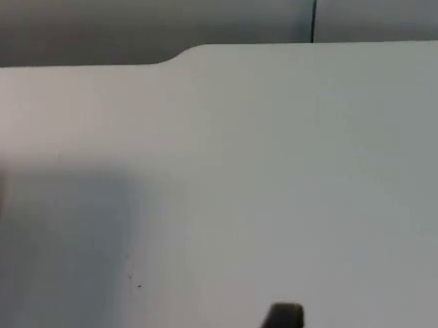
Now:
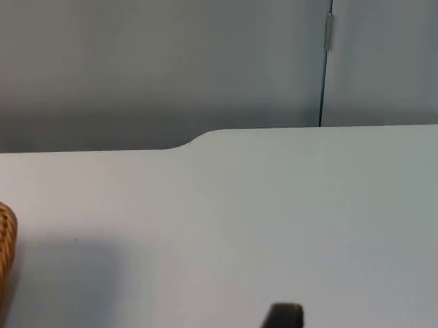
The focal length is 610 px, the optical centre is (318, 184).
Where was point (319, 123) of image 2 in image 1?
[311, 38]
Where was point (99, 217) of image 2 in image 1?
[83, 133]
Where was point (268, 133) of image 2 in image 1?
[257, 49]
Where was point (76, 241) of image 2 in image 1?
[60, 157]
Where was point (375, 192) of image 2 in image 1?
[367, 110]
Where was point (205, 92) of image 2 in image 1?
[190, 4]
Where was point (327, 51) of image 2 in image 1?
out of view
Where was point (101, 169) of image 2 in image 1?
[84, 84]
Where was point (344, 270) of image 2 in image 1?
[334, 188]
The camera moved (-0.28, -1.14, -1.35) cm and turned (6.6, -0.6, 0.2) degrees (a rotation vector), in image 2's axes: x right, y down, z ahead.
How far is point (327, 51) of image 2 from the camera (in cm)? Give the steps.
Same point in image 1: out of view, so can't triangulate
Depth ≈ 64.3 cm
